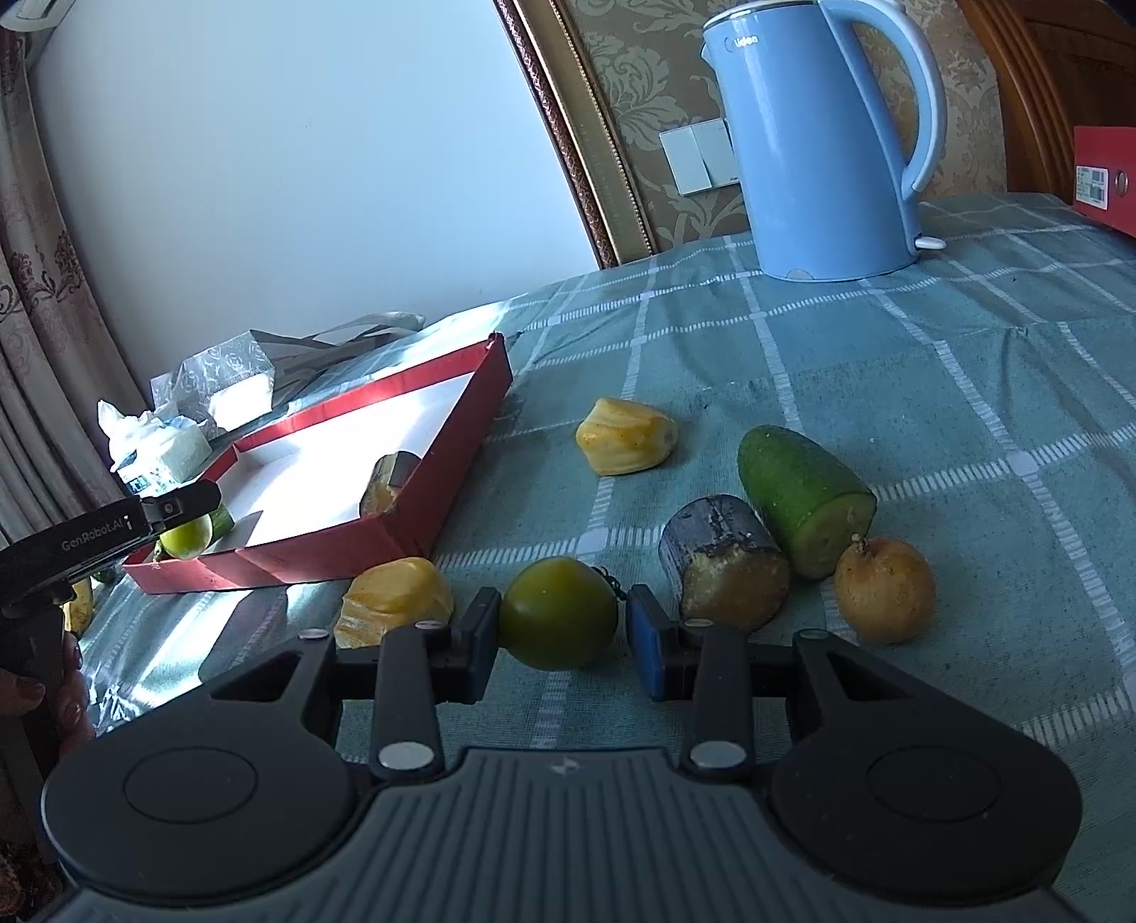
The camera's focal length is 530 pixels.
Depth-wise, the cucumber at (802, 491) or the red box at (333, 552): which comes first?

The cucumber

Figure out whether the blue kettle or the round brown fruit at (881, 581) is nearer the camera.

The round brown fruit

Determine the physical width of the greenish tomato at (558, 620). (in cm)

3 centimetres

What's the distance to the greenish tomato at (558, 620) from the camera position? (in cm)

13 centimetres

